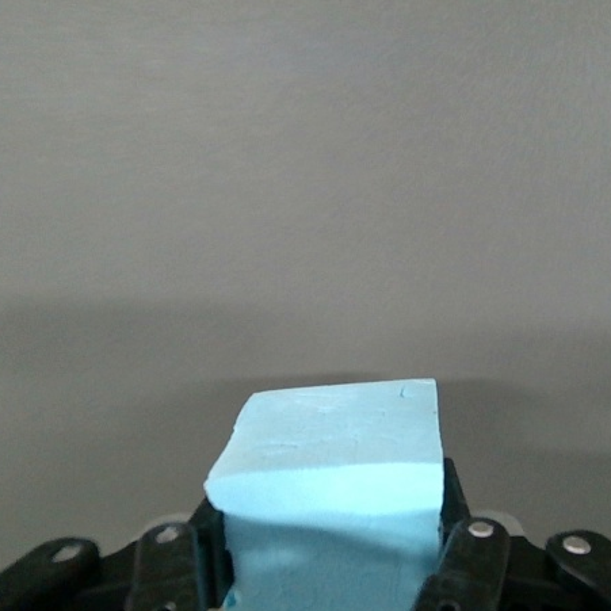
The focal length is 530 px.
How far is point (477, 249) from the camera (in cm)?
20.6
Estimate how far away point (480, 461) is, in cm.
22.3
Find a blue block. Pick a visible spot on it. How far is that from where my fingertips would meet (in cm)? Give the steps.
Where the fingertips would meet: pixel (342, 507), depth: about 16.4 cm
Blue block: pixel (324, 482), depth: about 12.8 cm
Ahead = object depth - fingertip depth = 12.8 - 16.4 = -3.6 cm
Right of the fingertips: about -0.2 cm
Down from the fingertips: about -2.0 cm
Total distance = sqrt(ahead^2 + right^2 + down^2) = sqrt((-3.6)^2 + (-0.2)^2 + (-2.0)^2) = 4.1 cm
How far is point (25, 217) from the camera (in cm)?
22.0
